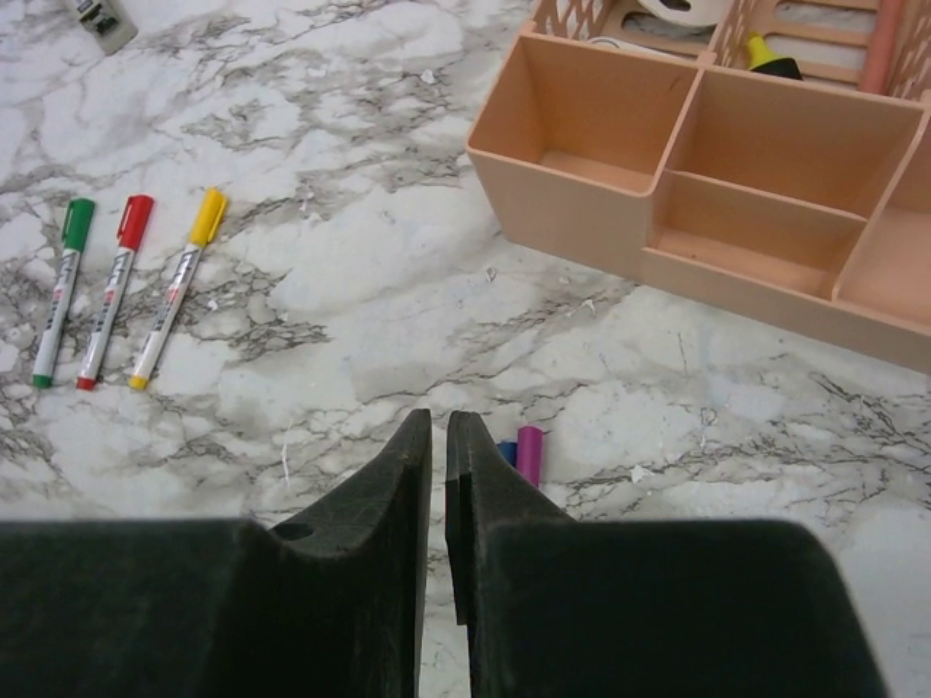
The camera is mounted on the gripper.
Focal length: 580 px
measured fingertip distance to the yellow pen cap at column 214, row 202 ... 12 in.
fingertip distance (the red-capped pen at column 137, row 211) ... 14 in.
